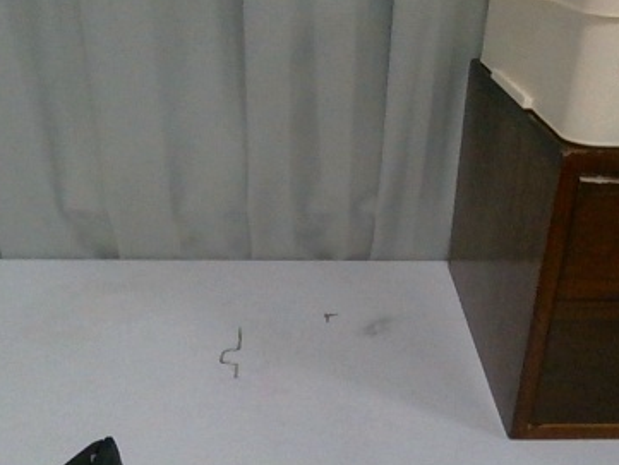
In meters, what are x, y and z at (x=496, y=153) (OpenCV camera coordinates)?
(0.142, -0.059, 0.525)

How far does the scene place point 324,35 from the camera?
0.593 meters

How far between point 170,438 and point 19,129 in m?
0.328

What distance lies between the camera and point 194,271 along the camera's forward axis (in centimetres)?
69.6

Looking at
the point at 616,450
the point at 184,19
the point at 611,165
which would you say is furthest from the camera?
the point at 184,19

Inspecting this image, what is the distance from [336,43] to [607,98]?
0.905ft

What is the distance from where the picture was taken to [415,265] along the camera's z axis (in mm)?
721

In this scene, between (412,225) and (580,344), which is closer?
(580,344)

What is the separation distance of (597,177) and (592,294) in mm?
77

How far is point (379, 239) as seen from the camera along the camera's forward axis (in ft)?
2.258

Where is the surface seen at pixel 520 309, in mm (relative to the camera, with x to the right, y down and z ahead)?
(141, 52, 451)

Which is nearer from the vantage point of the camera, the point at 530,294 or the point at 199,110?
the point at 530,294

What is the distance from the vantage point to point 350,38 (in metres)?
0.595

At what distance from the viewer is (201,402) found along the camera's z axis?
0.510 m

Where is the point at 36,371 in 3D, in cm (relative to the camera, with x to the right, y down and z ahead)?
(-21.9, 11.1, 54.3)

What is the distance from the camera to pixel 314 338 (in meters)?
0.593

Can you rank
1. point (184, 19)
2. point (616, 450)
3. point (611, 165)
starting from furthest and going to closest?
point (184, 19) > point (616, 450) > point (611, 165)

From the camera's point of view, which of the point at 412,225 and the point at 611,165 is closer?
the point at 611,165

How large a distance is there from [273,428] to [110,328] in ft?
0.657

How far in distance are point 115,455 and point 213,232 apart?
59.2cm

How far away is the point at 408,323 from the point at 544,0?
29.8 cm

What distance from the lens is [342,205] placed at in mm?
672

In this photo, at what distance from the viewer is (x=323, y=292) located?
668 millimetres
